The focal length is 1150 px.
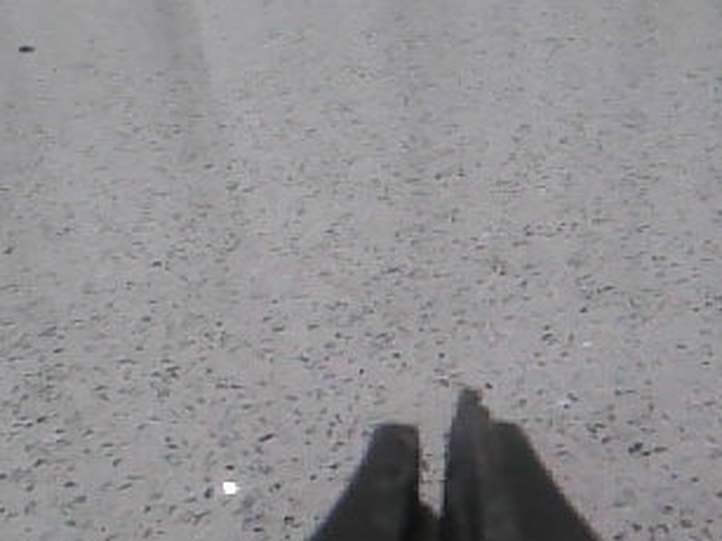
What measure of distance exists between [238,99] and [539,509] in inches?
13.96

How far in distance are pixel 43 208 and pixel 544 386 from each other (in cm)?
18.8

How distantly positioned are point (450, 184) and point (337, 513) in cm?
25.1

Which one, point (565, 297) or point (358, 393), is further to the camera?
point (565, 297)

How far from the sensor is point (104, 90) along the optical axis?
0.463 metres

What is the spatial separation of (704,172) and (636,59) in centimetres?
10.7

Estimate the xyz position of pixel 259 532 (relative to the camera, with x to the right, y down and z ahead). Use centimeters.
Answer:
(-1.9, 4.9, 21.9)

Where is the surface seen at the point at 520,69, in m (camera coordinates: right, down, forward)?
(0.060, -0.076, 0.429)

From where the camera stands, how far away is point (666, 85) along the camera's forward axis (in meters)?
0.397

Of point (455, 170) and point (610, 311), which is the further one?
point (455, 170)

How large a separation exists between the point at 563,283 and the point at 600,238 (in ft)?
0.085

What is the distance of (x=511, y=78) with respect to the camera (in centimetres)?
42.2

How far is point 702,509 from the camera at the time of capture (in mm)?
208

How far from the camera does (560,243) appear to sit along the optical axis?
0.997 feet

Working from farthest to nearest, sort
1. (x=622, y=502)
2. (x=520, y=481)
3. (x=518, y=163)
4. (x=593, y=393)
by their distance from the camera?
(x=518, y=163)
(x=593, y=393)
(x=622, y=502)
(x=520, y=481)

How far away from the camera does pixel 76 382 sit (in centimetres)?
27.4

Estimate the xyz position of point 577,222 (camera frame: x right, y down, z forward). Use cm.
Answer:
(6.0, -1.3, 31.4)

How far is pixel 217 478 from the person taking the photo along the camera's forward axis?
9.26 inches

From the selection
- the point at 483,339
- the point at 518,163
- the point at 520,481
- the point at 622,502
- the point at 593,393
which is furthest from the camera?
the point at 518,163

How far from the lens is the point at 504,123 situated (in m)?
0.384

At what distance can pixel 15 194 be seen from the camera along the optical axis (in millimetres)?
379

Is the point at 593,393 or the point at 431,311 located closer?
the point at 593,393

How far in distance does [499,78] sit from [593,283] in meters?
0.159
